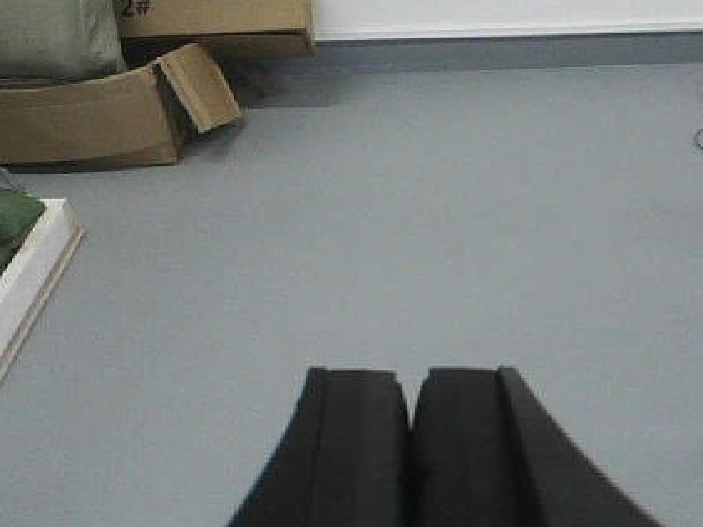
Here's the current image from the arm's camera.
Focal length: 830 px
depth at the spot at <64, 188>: 2.06 m
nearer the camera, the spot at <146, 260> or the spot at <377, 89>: the spot at <146, 260>
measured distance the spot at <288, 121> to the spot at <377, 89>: 0.31 m
